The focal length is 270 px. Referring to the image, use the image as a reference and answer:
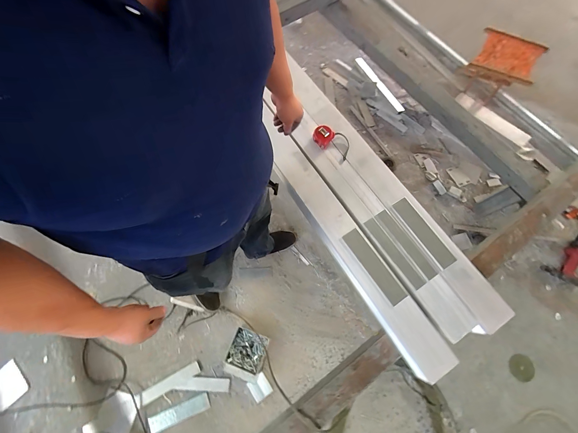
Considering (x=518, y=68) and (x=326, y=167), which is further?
(x=518, y=68)

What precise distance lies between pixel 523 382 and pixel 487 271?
0.71m

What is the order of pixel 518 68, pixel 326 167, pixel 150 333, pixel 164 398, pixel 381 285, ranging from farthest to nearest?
pixel 518 68 → pixel 164 398 → pixel 326 167 → pixel 381 285 → pixel 150 333

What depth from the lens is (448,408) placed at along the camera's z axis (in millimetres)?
1197

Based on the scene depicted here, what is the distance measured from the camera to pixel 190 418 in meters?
1.16

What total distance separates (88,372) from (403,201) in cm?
151.1

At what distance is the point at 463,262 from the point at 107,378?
1.50 m

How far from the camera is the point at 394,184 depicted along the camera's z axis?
891mm

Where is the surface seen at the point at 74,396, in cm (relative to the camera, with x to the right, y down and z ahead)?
(-93.4, 78.5, 116.8)

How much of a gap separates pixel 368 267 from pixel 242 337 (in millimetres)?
706

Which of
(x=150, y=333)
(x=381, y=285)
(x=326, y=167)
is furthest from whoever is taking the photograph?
(x=326, y=167)

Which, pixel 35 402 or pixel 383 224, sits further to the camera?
pixel 35 402

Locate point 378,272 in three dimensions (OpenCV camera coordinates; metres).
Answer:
(0.273, 0.170, 0.817)

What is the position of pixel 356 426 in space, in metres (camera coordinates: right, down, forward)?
(0.286, 0.893, 1.141)

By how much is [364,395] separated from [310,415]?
0.51 metres

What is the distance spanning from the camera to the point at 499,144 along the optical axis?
1.14 m

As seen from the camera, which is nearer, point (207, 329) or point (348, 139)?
point (348, 139)

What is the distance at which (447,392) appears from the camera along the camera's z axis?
1230mm

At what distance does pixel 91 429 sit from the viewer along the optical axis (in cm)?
112.1

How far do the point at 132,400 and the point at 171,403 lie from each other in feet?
0.54

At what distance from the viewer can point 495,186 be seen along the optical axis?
1.53 m

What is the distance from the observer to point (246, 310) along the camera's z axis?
50.74 inches

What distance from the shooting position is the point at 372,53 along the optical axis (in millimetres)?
1334
